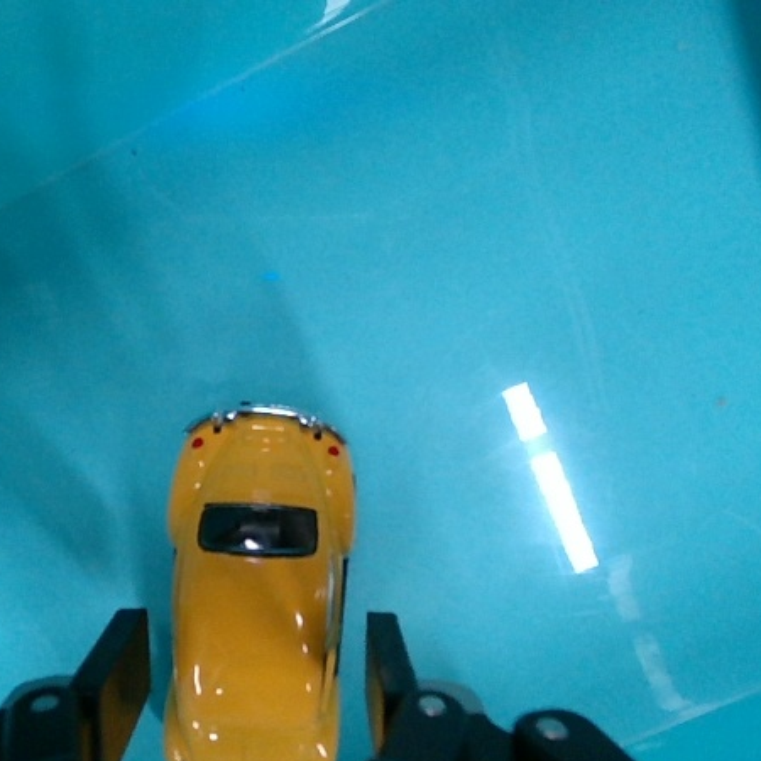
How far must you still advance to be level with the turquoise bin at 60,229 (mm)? 8 millimetres
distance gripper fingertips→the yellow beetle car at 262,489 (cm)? 4.6 centimetres
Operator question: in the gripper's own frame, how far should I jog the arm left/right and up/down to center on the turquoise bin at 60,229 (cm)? 4.9 centimetres left; 10.3 centimetres up
